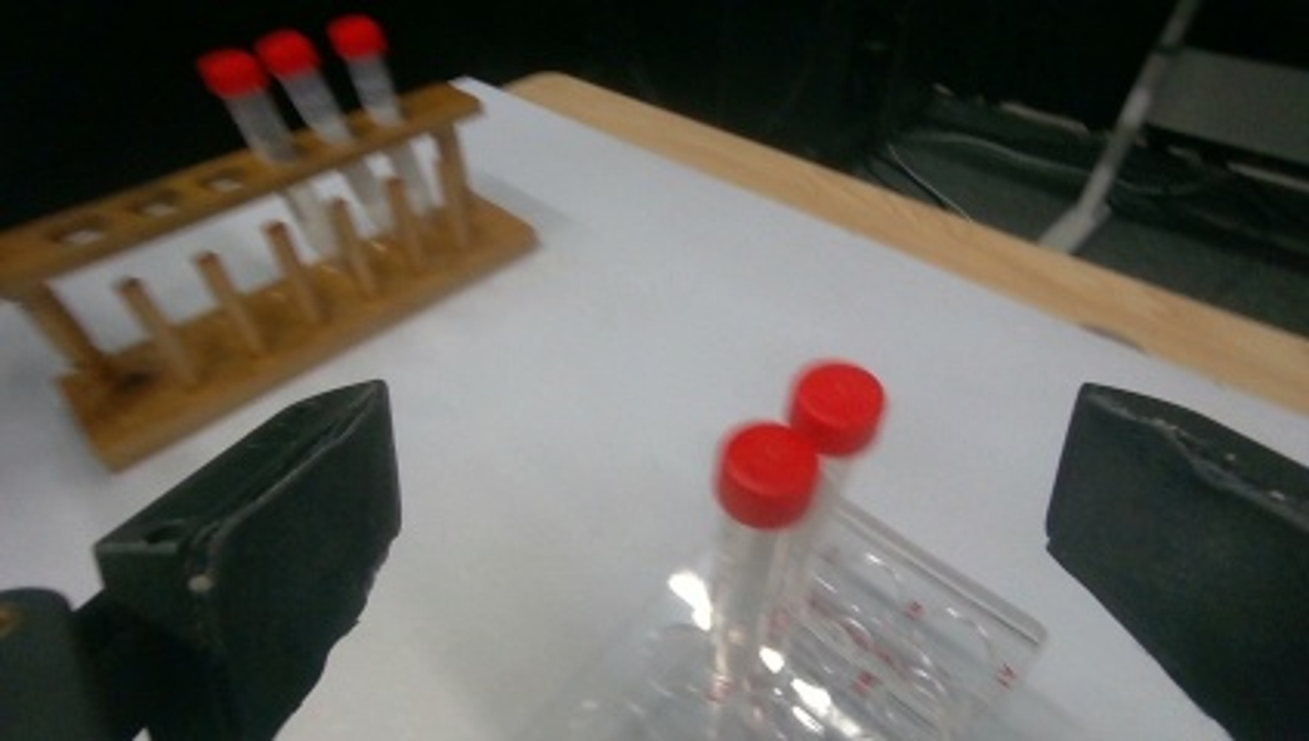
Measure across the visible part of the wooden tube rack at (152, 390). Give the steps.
Physical size ≈ 10.3 cm
Edge pixels: (220, 159), (319, 358)
Apparent size = √((319 − 220)² + (358 − 159)²) = 222 px
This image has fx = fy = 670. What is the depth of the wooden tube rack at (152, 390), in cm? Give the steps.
Distance = focal length × physical size / apparent size = 670 × 10.3 / 222 = 31.1 cm
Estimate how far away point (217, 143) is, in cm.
106.8
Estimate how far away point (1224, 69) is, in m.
1.26
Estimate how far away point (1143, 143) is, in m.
1.76
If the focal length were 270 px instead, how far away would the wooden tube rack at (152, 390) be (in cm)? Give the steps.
Distance = focal length × physical size / apparent size = 270 × 10.3 / 222 = 12.5 cm
